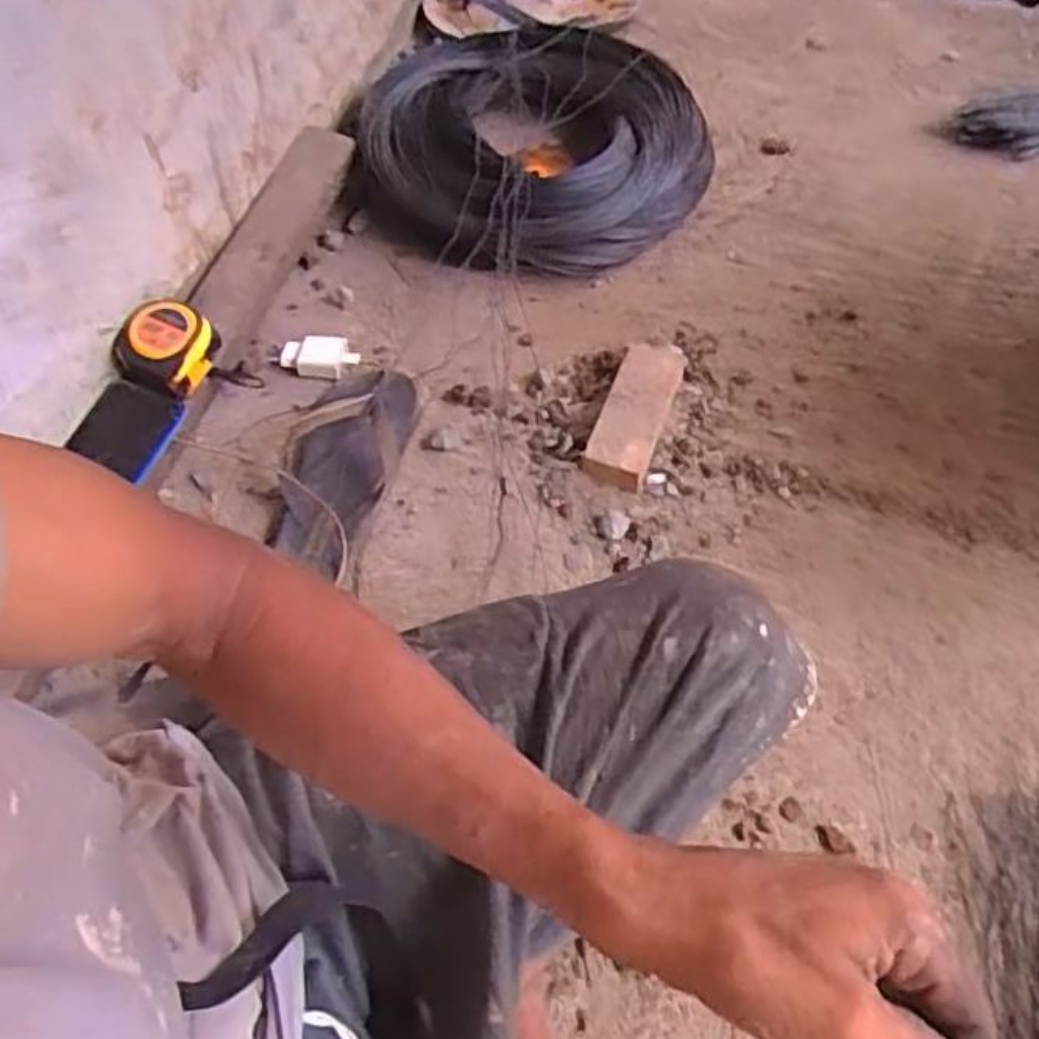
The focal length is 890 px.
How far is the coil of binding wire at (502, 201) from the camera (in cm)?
96.0
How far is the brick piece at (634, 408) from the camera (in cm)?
81.4
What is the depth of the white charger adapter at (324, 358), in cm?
86.8
